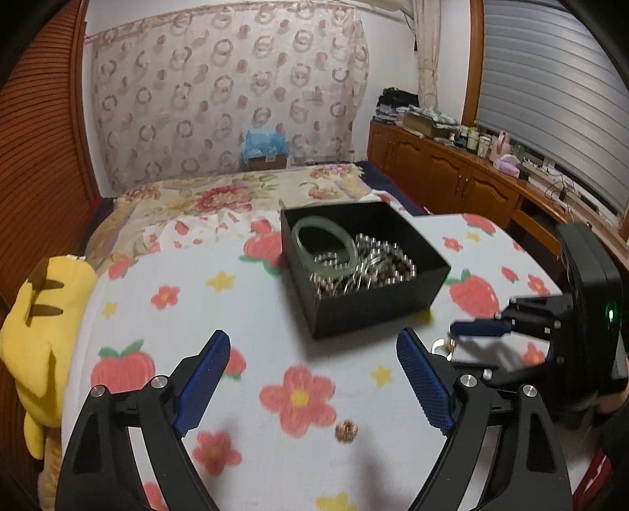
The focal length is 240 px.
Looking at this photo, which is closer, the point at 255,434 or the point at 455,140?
the point at 255,434

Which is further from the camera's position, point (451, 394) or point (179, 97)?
point (179, 97)

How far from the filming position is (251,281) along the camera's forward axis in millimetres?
249

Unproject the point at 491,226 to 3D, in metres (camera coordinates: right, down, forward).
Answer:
(0.355, -0.082, 0.384)

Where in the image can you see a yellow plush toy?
[39,337]

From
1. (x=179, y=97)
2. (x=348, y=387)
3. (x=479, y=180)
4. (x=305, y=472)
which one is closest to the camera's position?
(x=305, y=472)

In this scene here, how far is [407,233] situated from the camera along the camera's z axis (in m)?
0.25

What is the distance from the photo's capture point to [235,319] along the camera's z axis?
0.692 ft

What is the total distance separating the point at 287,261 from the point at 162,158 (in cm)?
196.5

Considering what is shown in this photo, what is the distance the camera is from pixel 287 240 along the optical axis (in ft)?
0.78

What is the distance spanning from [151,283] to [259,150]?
5.885 ft

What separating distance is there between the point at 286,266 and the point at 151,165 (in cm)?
199.9

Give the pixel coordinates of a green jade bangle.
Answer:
[326, 247]

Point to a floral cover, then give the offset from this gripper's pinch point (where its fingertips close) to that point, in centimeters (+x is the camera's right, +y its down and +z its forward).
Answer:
(220, 196), offset (-43.6, -36.7, 90.7)

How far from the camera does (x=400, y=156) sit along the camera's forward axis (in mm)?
1728

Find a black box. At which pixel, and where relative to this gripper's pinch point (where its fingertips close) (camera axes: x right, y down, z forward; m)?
[377,307], offset (0.051, -0.003, 0.060)

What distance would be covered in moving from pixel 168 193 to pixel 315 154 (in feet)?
4.49

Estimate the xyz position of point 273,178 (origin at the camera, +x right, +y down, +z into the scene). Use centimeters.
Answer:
(-20.9, -46.3, 118.5)

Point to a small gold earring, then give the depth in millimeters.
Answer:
(346, 430), 141 millimeters

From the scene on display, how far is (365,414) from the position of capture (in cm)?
15.2

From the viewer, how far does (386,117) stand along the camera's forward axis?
179.0cm

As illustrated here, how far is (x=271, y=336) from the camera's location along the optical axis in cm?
20.1
